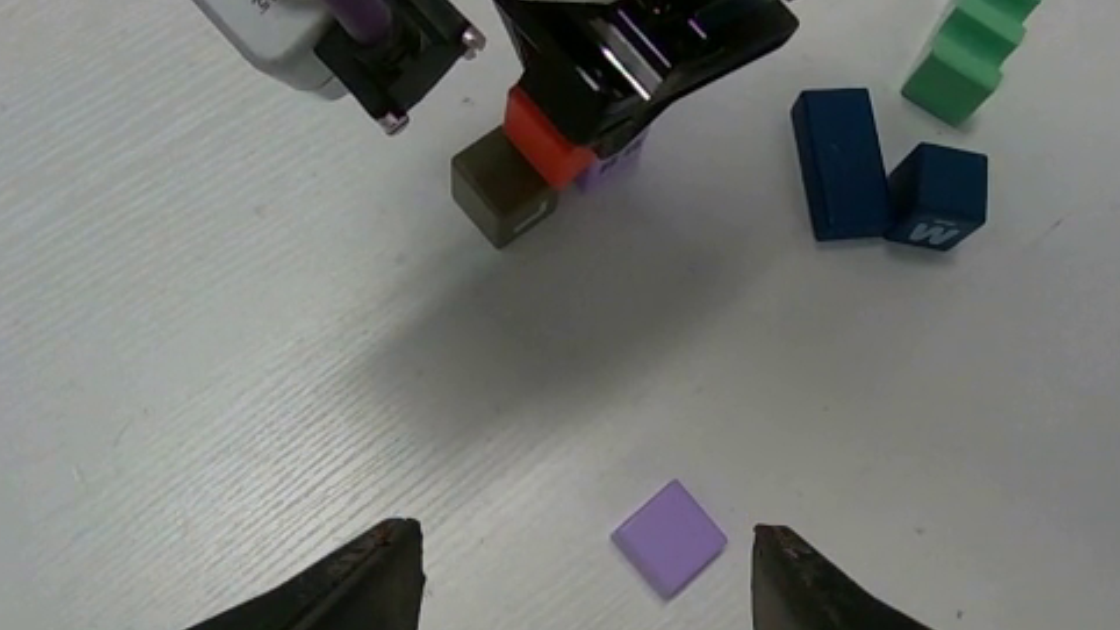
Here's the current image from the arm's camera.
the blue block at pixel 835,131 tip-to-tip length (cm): 6.1
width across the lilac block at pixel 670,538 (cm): 3.1
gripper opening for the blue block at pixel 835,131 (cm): 3.2
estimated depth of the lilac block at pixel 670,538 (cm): 32.3
